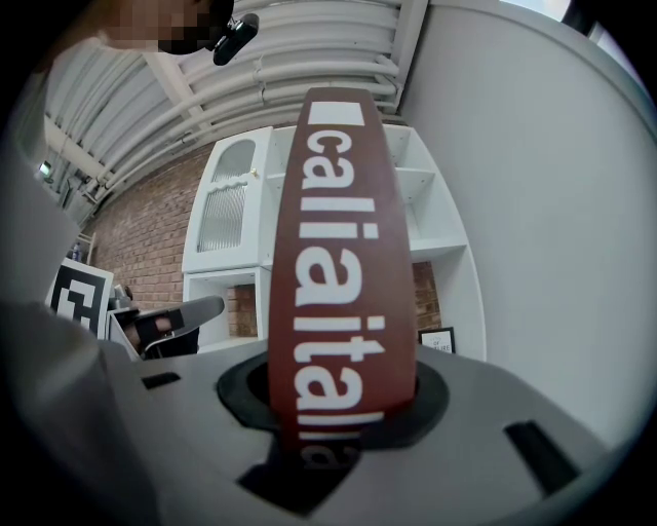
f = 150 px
Question: Measure how much further back the surface at x=247, y=202 is relative to the surface at x=379, y=390.
Answer: About 0.412 meters.

Question: Could you estimate how far the surface at x=386, y=345 is from the camera?
Answer: About 0.048 meters.

Question: How far does the camera sit from the surface at x=242, y=248?
Answer: About 0.419 meters.

Question: Is the distance from the camera to the surface at x=254, y=124 smaller than the distance from the camera to the surface at x=299, y=159?
Answer: No.

Question: Tell me if the surface at x=390, y=216 is beyond 0.041 meters from the camera.
Answer: Yes.

